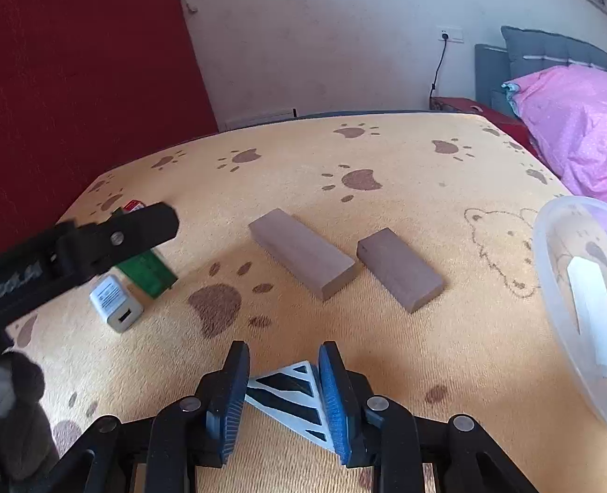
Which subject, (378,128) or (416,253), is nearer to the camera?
(416,253)

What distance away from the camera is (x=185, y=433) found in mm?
58

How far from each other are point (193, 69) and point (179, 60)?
0.150 meters

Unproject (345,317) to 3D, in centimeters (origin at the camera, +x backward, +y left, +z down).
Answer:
(-16.8, -2.5, 4.2)

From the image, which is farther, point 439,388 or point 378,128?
point 378,128

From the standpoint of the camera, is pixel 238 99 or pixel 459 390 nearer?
pixel 459 390

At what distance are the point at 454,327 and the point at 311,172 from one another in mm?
216

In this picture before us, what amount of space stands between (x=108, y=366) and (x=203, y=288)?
0.095m

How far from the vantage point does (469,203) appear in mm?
233

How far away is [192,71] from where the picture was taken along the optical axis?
1233mm

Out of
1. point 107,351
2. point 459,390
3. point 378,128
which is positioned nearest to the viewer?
point 459,390

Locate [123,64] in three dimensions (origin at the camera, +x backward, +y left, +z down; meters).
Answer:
(-0.639, 0.539, -0.588)

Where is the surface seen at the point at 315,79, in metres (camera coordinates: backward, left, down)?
(-1.398, -0.080, -0.921)

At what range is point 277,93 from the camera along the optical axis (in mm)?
1455

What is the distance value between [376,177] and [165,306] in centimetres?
22.7

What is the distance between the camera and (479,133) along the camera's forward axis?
358 mm

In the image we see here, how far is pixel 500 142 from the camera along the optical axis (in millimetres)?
334

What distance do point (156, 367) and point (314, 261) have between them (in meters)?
0.125

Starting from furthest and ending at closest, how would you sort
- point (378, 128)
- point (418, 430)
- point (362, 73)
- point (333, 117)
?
point (362, 73) > point (333, 117) > point (378, 128) > point (418, 430)

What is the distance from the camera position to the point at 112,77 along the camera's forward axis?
1.933ft

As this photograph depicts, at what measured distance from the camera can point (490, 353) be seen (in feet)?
0.433

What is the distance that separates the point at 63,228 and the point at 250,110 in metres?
1.668

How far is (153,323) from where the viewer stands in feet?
0.602
